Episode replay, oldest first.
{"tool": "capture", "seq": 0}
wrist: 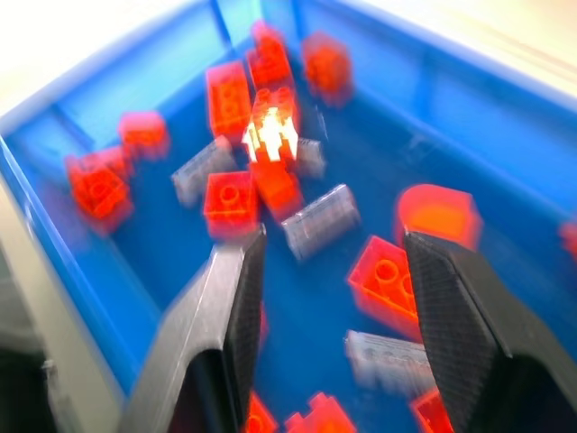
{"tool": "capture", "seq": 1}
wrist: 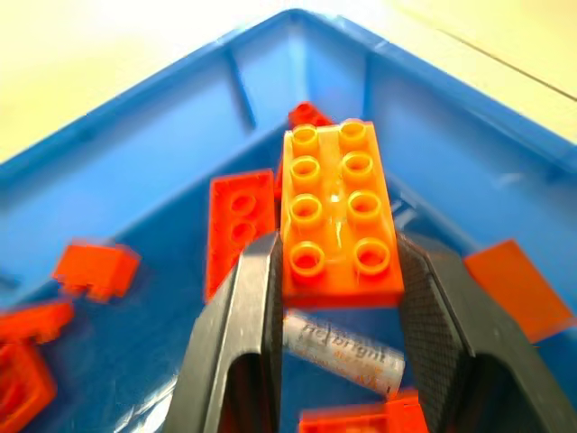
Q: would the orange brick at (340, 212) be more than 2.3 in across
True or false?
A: False.
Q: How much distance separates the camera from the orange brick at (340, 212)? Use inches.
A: About 3.8 in.
